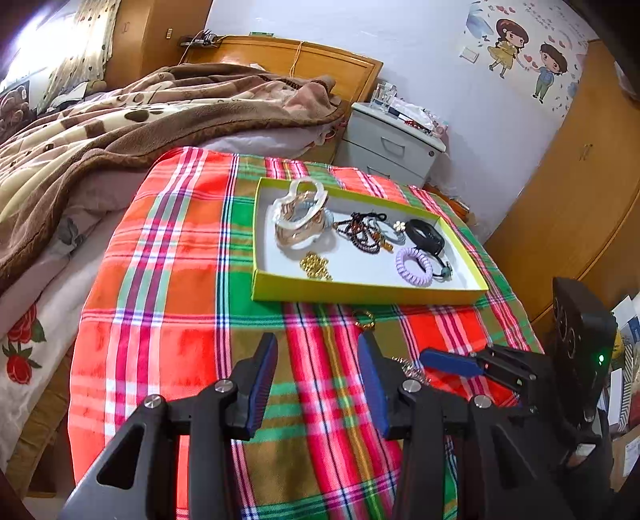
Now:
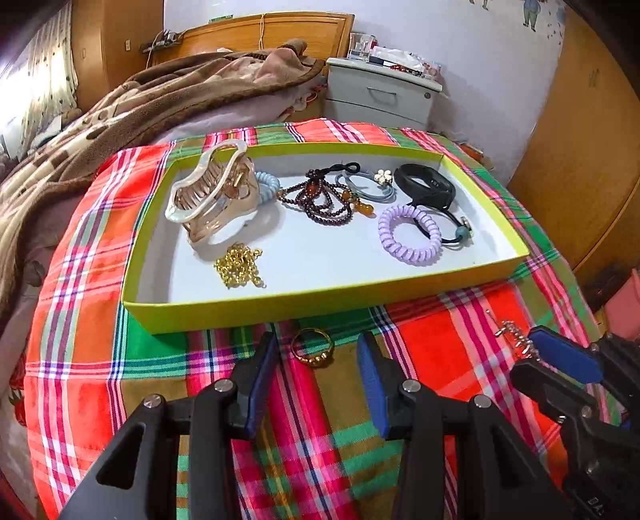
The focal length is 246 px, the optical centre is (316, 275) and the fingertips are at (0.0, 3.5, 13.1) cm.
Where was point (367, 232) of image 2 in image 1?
[389, 261]
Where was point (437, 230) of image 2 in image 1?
[430, 267]
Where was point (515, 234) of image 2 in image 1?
[482, 278]
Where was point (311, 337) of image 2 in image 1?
[360, 315]
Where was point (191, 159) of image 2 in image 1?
[270, 180]
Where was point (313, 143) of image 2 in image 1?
[352, 192]
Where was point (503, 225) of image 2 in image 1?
[474, 271]
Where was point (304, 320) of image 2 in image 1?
[355, 306]
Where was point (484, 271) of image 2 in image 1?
[456, 294]
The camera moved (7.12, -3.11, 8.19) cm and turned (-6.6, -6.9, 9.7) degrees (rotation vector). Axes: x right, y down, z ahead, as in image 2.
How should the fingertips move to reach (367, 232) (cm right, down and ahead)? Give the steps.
In image 1: (389, 261)
Lens distortion: small
With the camera's turn undone = (389, 261) rotated by (6.6, 6.9, -9.7) degrees = (418, 216)
Parallax in x = 418 - 367 = 51 px
Pixels from centre = 418 - 316 = 102 px
Depth = (focal length * move right - pixels from centre * move ahead) / parallax = (246 * 7.12 - 102 * 8.19) / 51 = (1751.52 - 835.38) / 51 = 916.14 / 51 = 18.0 cm
Right of the camera = (x - centre x) * depth / focal length = (367 - 316) * 18.0 / 246 = 3.7 cm
Down from the camera = (y - centre y) * depth / focal length = (232 - 275) * 18.0 / 246 = -3.1 cm
From the fingertips = (right, down, depth) - fingertips = (3.7, -3.1, 18.0) - (0.0, 3.5, 13.1) = (3.7, -6.6, 4.9) cm
If I closed now, would that point be between the fingertips? no
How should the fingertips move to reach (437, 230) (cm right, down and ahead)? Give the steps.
In image 1: (430, 267)
Lens distortion: too large to triangulate
Estimated depth ~ 17.2 cm
Right of the camera ~ 9.4 cm
Down from the camera ~ -3.5 cm
From the fingertips = (right, down, depth) - fingertips = (9.4, -3.5, 17.2) - (0.0, 3.5, 13.1) = (9.4, -7.0, 4.1) cm
If I closed now, would that point be between the fingertips? no
